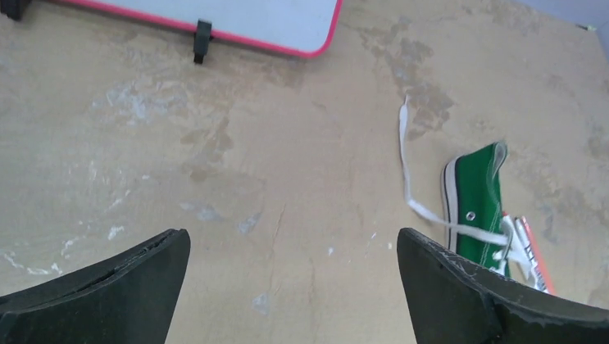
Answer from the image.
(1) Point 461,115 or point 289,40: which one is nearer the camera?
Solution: point 289,40
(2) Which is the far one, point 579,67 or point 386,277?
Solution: point 579,67
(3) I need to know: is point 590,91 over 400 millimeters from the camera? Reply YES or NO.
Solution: YES
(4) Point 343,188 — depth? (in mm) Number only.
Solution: 376
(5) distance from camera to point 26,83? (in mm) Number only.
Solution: 295
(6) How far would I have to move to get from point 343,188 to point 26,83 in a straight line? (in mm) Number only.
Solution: 298
